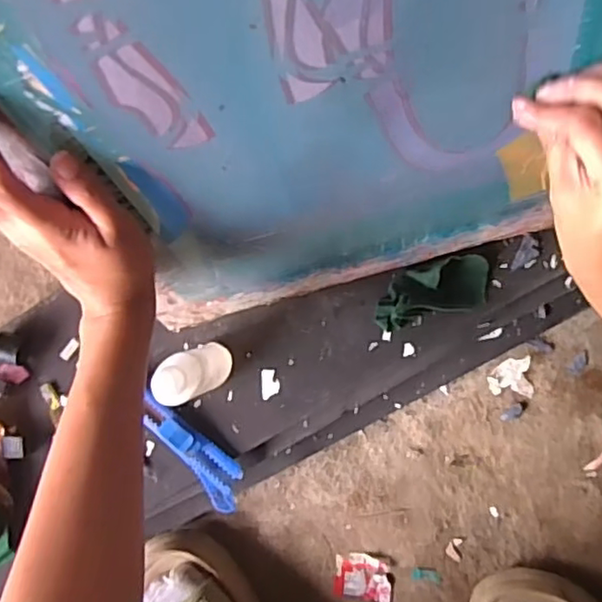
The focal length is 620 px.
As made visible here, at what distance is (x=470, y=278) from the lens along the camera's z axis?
45.0 cm

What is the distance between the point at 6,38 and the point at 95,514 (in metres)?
0.22

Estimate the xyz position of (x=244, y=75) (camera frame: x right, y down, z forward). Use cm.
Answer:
(-2.6, -10.2, 27.7)

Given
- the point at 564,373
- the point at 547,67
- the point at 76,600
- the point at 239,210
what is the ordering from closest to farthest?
the point at 76,600
the point at 547,67
the point at 239,210
the point at 564,373

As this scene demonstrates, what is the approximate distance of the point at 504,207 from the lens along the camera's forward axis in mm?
407

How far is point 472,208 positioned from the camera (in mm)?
407

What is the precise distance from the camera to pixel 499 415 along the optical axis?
20.23 inches

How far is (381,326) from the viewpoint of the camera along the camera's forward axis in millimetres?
465

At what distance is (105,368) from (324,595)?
0.32 metres

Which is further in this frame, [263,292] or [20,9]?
[263,292]

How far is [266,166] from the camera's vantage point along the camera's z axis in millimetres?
337

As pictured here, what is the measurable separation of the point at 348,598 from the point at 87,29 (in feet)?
1.57

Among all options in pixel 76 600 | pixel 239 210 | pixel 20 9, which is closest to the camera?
pixel 20 9

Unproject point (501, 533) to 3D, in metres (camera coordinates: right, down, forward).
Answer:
(0.166, 0.191, 0.519)

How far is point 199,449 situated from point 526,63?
0.34 m

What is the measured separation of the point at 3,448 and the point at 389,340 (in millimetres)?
315

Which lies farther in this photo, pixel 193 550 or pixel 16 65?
pixel 193 550

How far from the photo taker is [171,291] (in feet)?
1.40

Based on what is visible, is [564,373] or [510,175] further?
[564,373]

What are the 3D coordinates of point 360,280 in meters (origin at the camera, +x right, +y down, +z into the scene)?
(0.044, -0.015, 0.466)

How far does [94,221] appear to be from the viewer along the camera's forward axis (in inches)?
12.60

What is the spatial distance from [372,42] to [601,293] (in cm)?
18.3

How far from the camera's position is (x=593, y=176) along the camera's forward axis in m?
0.30
